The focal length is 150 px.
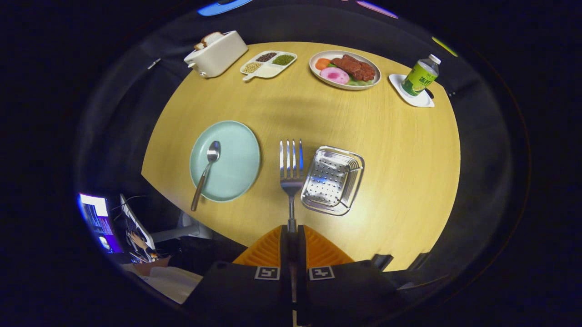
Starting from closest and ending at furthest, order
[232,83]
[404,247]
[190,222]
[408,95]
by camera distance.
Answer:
[404,247] → [408,95] → [232,83] → [190,222]

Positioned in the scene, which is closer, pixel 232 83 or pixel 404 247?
pixel 404 247

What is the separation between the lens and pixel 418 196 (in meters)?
0.26

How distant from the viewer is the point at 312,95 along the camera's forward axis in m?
0.33

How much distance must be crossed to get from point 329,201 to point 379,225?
13.3 centimetres

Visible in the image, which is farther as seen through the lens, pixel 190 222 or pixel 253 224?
pixel 190 222

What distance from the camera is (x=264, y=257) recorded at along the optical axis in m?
0.08

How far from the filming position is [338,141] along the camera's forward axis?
0.999 feet

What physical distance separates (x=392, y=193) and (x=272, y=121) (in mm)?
332

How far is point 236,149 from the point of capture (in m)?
0.33

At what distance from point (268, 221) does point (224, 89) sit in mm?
468

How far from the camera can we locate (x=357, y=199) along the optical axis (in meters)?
0.28

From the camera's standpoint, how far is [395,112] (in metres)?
0.29

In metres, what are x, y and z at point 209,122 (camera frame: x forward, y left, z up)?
(0.364, 0.246, 0.156)

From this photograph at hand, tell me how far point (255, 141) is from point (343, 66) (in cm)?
33.9

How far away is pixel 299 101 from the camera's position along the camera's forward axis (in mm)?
334

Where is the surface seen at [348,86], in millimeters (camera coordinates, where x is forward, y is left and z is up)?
(296, -134, 233)

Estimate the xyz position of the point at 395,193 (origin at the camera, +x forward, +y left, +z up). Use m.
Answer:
(0.269, -0.222, -0.061)

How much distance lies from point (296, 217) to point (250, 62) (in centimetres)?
56.1

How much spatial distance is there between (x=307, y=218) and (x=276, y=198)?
81 mm

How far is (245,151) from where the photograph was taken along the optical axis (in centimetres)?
32.6

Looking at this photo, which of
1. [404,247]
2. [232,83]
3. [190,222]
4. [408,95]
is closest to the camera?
[404,247]

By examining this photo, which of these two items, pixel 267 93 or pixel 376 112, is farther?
pixel 267 93
